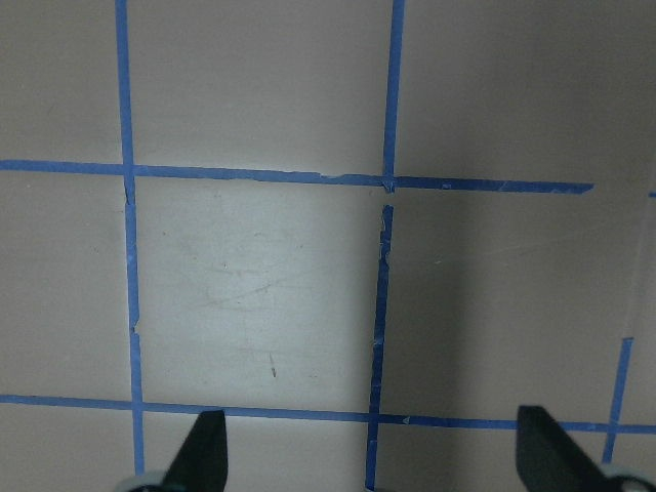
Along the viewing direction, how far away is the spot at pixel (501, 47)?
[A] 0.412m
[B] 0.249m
[A] 0.412m
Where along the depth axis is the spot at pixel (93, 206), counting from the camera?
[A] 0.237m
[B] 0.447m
[B] 0.447m
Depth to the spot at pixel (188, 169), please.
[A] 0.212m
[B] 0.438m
[B] 0.438m
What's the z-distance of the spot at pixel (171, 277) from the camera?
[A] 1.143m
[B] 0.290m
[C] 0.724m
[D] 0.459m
[D] 0.459m
